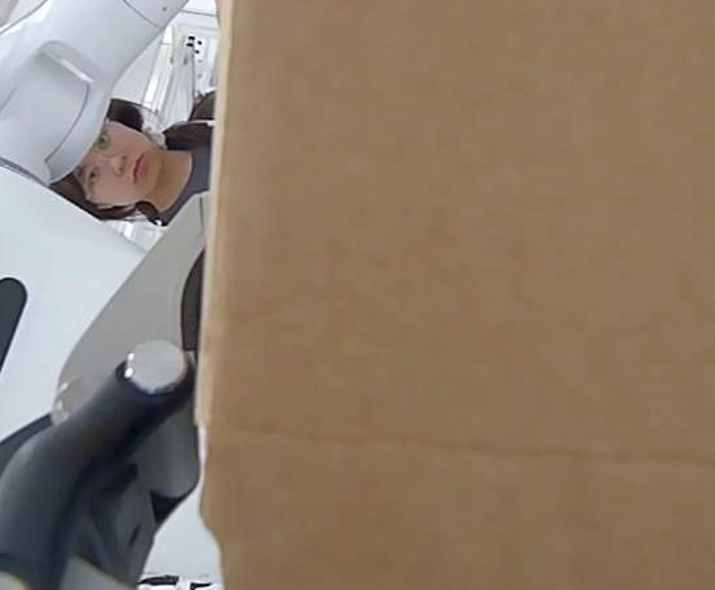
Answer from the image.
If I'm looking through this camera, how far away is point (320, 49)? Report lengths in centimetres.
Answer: About 6 centimetres from the camera.
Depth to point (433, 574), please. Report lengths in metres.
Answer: 0.06 metres from the camera.
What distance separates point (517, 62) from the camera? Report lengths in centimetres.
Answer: 6 centimetres or so.
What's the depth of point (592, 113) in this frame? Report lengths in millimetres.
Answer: Its depth is about 65 millimetres.
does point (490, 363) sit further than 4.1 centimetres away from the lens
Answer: Yep
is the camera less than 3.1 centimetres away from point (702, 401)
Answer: Nope
